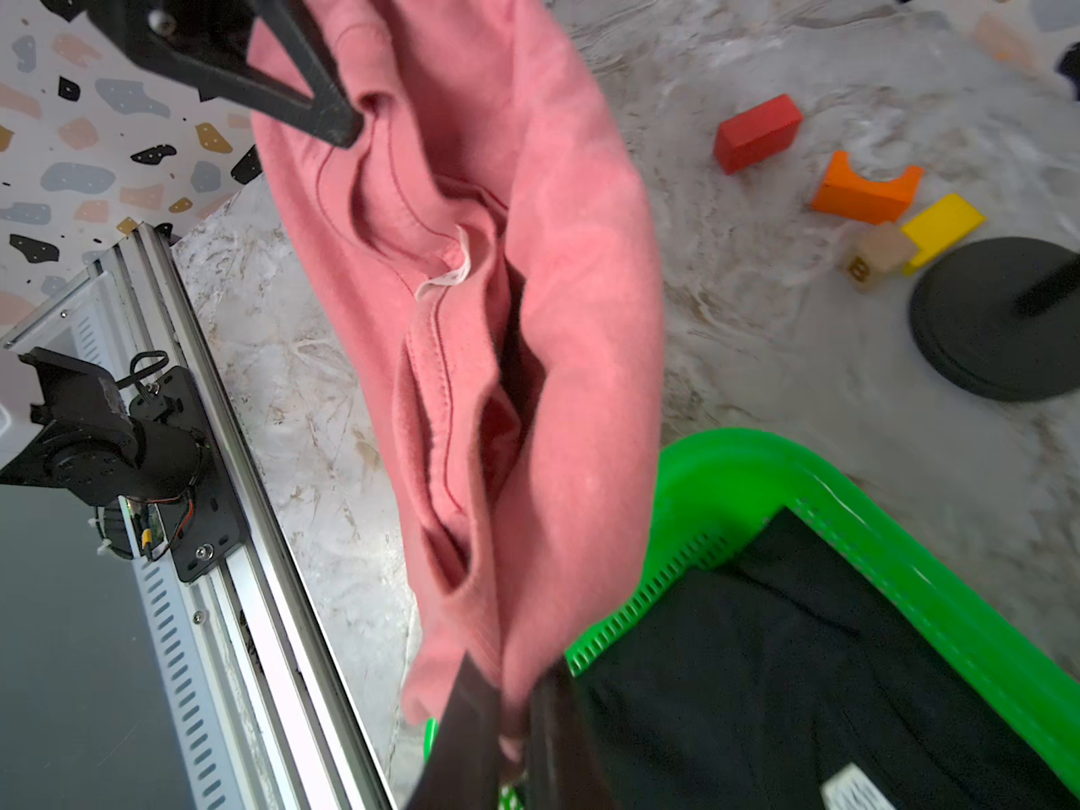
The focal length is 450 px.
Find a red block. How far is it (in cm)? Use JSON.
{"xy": [761, 130], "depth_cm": 37.0}
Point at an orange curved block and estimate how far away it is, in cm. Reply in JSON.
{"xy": [855, 198], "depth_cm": 34.6}
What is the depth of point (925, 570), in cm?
22.4
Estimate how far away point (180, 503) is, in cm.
42.1
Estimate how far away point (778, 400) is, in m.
0.339
